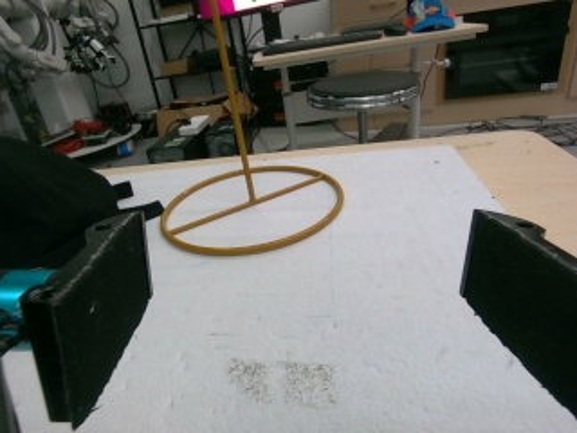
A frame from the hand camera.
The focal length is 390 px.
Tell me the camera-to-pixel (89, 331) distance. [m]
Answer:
About 0.07 m.
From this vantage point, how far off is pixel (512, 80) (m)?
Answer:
About 2.35 m.
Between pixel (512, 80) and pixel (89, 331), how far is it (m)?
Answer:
About 2.76 m.
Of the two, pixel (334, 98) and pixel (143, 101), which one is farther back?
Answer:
Pixel (143, 101).
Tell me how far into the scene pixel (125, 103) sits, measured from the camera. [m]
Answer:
About 3.08 m.
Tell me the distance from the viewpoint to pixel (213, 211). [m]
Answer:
About 0.34 m.
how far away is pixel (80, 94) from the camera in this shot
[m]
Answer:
About 2.83 m.
